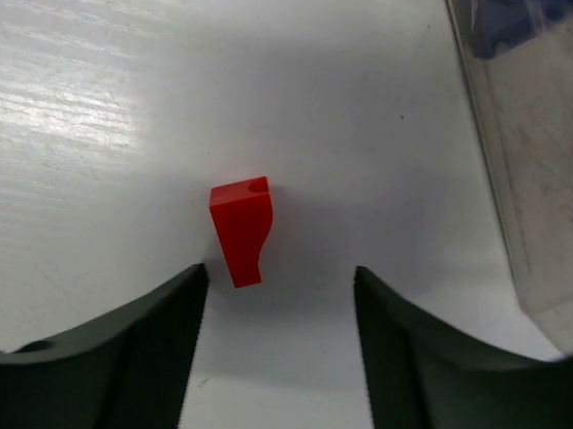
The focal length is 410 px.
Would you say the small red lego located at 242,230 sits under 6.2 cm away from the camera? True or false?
false

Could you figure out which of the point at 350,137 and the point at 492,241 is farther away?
point at 492,241

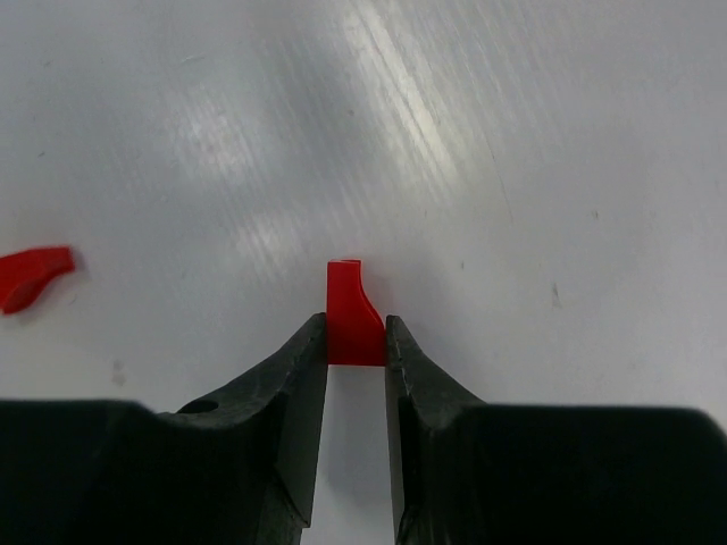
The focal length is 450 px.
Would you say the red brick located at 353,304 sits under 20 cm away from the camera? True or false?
true

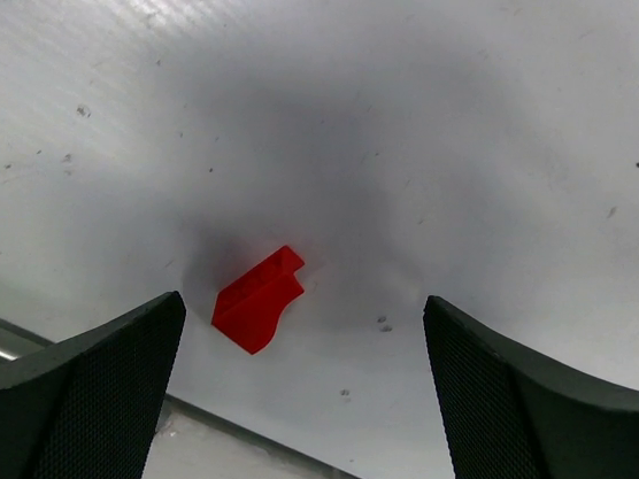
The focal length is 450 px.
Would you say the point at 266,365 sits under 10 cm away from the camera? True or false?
false

